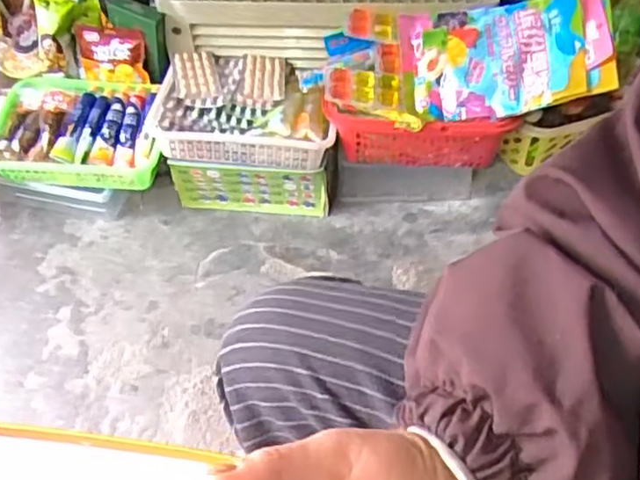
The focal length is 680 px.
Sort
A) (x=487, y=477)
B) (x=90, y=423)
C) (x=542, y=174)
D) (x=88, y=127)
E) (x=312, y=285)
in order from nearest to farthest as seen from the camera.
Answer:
1. (x=487, y=477)
2. (x=542, y=174)
3. (x=312, y=285)
4. (x=90, y=423)
5. (x=88, y=127)

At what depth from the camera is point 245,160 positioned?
98.0cm

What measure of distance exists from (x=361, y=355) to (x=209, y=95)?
63.1 centimetres

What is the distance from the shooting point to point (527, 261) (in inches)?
12.70

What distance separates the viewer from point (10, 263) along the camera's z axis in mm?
1045

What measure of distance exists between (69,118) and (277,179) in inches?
13.07

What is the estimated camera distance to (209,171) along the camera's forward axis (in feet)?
3.31

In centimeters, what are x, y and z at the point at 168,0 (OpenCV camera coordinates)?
(-22.8, -36.0, 100.8)

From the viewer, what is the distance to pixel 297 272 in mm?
1012

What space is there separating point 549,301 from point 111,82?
93.5cm

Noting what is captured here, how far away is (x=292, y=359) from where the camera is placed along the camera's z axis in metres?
0.48

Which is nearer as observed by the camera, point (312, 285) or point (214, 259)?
point (312, 285)

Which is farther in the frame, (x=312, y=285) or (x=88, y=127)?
(x=88, y=127)

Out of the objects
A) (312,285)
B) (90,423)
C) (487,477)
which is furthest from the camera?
(90,423)

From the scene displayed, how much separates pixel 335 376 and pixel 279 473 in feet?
0.67

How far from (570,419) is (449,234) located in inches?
30.54

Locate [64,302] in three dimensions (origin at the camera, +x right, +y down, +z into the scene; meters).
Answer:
(-0.376, 0.092, 0.997)

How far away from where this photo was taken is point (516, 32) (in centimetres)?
90.7

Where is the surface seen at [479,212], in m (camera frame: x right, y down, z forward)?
(0.249, -0.044, 1.063)

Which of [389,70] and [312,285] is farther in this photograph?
[389,70]

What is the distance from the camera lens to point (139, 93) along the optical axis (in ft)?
3.49

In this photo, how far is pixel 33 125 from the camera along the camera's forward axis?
3.356 feet

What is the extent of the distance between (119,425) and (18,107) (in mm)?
531
